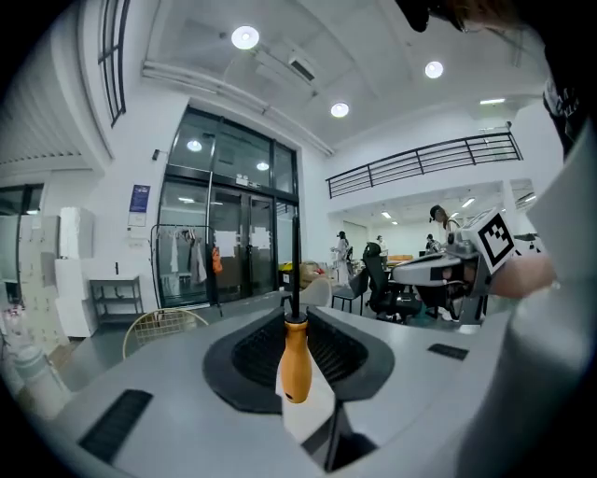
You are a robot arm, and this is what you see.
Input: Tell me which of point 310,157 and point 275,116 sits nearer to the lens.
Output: point 275,116
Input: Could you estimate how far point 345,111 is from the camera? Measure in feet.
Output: 10 feet
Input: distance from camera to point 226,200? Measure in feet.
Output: 9 feet
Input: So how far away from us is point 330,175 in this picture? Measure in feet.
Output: 16 feet
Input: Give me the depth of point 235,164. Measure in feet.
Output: 10 feet
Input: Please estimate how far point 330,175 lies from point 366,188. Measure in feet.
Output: 5 feet
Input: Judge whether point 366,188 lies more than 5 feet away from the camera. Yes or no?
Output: yes
